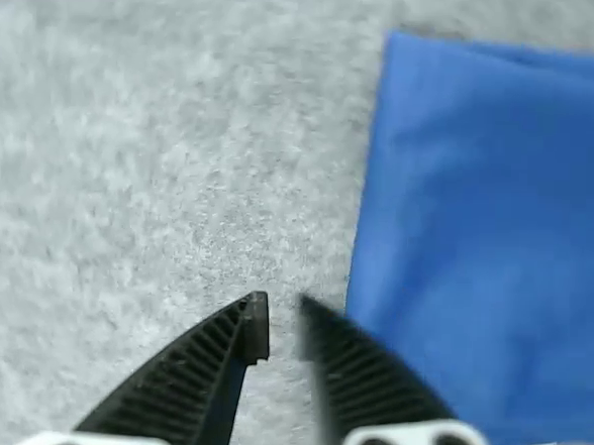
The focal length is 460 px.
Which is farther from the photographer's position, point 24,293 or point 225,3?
point 24,293

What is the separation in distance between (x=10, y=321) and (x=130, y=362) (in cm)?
5.4

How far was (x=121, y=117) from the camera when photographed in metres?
0.165

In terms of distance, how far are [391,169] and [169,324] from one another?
0.116 meters

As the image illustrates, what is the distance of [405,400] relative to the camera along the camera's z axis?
0.288 ft

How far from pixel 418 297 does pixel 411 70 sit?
0.084m

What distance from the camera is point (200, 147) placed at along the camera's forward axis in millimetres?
170

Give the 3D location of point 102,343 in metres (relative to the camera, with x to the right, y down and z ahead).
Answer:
(-0.087, 0.054, 0.203)

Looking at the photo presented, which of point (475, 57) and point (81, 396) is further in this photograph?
point (81, 396)

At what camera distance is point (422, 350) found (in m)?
0.184

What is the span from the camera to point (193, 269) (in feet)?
0.623

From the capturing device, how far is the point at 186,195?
17.7cm

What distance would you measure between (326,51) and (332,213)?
60mm

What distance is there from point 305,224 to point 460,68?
78 mm

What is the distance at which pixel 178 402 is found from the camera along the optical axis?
0.087 metres

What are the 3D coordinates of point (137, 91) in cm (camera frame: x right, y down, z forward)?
(-5.6, -4.6, 16.2)

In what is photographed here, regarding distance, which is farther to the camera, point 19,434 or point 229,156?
point 19,434

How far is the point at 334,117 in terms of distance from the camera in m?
0.168

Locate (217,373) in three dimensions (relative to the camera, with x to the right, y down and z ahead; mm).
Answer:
(-17, 32, 96)

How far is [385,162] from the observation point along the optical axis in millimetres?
164

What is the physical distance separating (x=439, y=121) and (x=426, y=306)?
7.1 centimetres
